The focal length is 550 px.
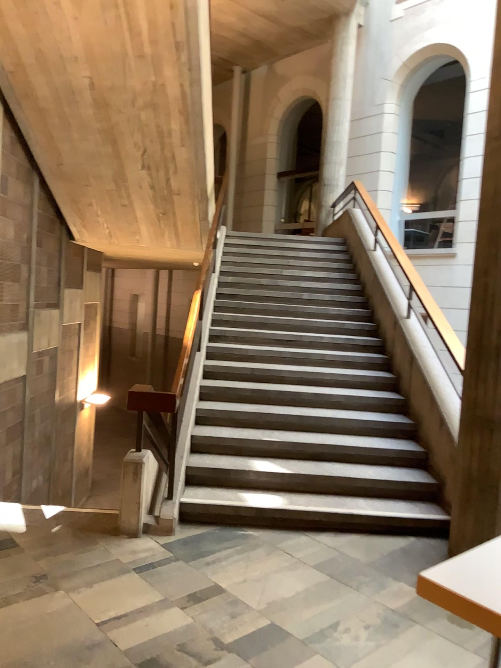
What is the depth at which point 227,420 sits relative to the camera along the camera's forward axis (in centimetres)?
468

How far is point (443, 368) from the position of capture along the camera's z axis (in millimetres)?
4492

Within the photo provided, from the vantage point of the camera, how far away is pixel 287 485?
422 centimetres

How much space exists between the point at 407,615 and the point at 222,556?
113cm

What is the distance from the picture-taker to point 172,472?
4059mm

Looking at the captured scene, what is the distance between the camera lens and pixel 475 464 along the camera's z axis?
340cm

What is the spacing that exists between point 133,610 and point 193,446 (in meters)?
1.74

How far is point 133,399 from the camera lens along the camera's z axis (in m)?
3.97

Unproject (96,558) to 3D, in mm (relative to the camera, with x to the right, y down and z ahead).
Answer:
(-897, 1359, 3230)

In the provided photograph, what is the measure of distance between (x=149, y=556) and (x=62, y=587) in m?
0.56

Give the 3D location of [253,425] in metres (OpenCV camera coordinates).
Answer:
(0.03, 0.83, 4.66)

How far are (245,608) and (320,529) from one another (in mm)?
1138

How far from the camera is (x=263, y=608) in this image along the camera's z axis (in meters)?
2.85

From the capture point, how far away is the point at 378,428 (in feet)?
15.5

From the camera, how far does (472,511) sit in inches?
135

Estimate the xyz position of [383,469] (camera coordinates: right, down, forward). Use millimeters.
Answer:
(1052, 1122, 4320)

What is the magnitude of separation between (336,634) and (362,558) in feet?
2.86
